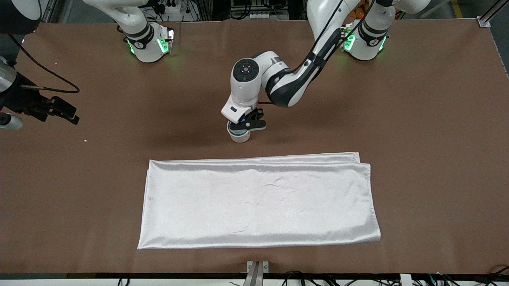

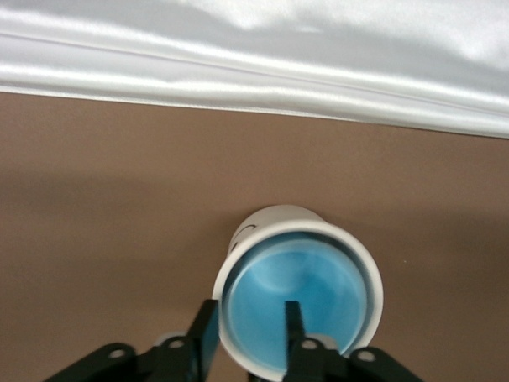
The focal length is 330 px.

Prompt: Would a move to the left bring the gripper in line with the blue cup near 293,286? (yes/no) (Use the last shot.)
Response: no

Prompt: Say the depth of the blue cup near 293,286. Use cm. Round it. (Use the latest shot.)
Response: 19 cm

